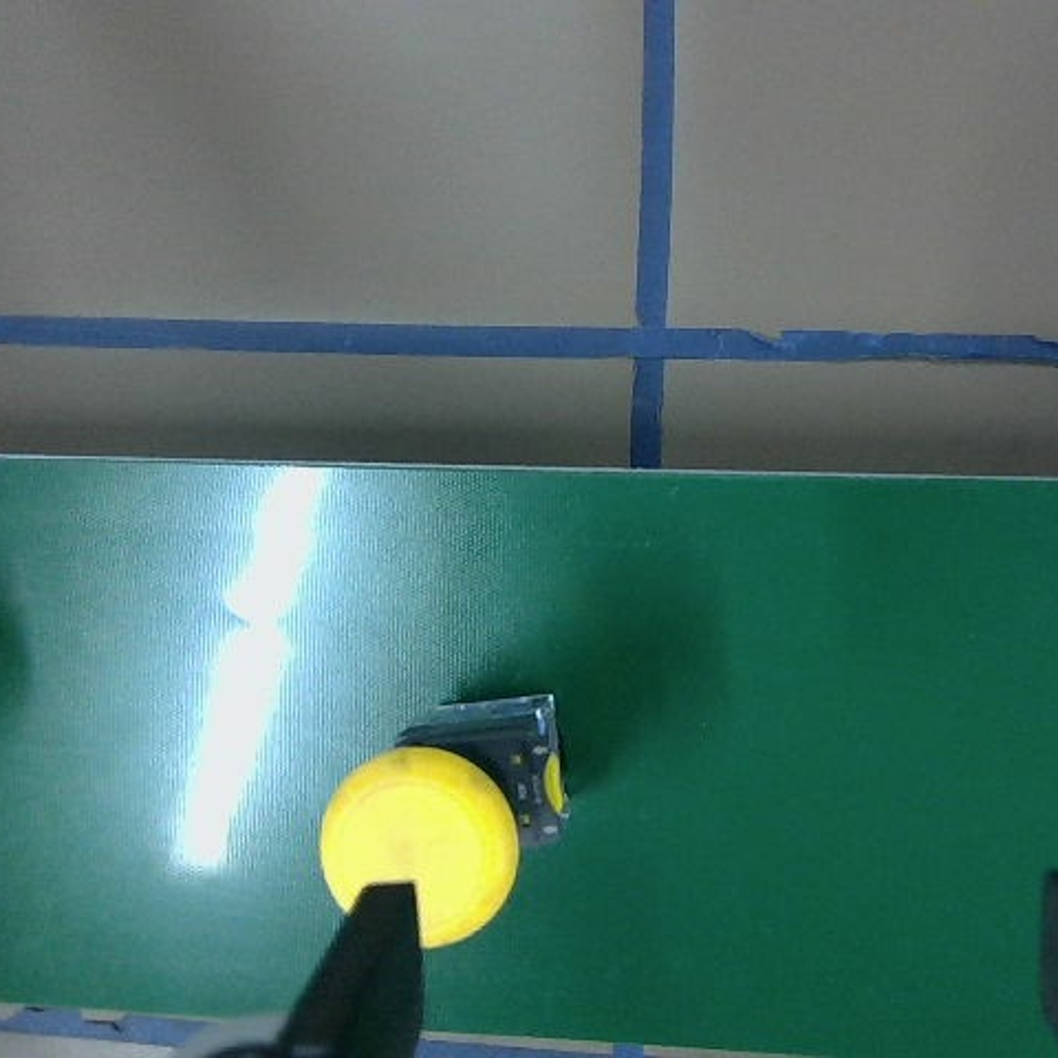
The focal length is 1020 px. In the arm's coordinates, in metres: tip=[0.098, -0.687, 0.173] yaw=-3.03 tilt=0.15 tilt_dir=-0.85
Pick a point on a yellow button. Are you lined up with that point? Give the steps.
Yellow button: at (419, 816)
Where the gripper would land: (733, 771)
Offset right in the image ≈ -0.068 m
Offset up in the image ≈ -0.001 m
Image right, in the arm's axes = (cos(yaw), sin(yaw)) = (cos(-3.03), sin(-3.03)) = (-0.994, -0.111)
Image up, in the arm's axes = (-sin(yaw), cos(yaw)) = (0.111, -0.994)
Move = offset right * image right + offset up * image up = -0.068 * (-0.994, -0.111) + (-0.001) * (0.111, -0.994) = (0.067, 0.009) m
Target = tip + move = (0.098, -0.687) + (0.067, 0.009) = (0.165, -0.678) m
Length of the move = sqrt(0.067^2 + 0.009^2) = 0.068 m
Lined up (within 0.02 m)? 0.068 >= 0.02, so no
